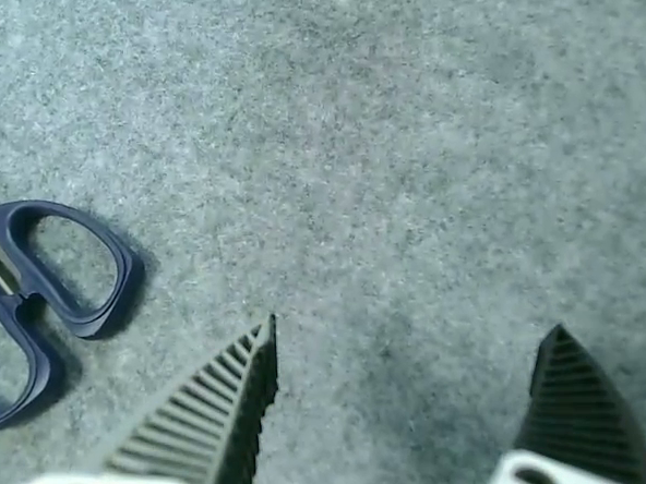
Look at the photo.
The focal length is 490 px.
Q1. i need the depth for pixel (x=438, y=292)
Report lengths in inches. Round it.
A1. 6 in

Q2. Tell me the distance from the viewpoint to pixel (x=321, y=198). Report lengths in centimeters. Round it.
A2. 17 cm

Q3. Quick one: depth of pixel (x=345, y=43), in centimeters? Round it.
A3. 18 cm

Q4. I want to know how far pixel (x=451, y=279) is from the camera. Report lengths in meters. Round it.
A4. 0.15 m

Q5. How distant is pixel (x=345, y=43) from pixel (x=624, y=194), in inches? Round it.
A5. 4 in

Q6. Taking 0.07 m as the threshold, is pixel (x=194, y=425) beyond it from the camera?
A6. Yep

